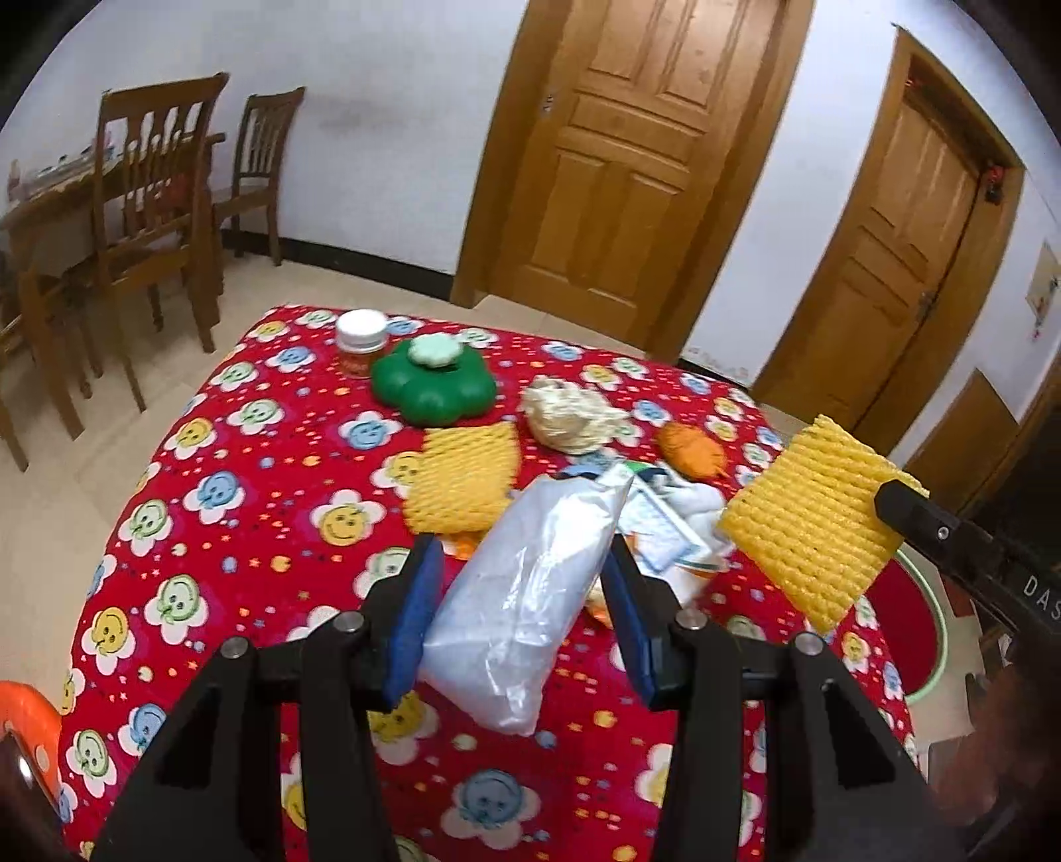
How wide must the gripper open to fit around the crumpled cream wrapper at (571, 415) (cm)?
4.9 centimeters
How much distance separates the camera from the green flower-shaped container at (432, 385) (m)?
0.278 meters
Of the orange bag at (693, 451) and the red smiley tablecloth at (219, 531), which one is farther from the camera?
the orange bag
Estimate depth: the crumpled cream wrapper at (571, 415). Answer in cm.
25.9 centimeters
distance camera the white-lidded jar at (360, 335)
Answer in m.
0.277 meters
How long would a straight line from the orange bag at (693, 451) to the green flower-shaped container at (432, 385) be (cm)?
20.3 centimeters
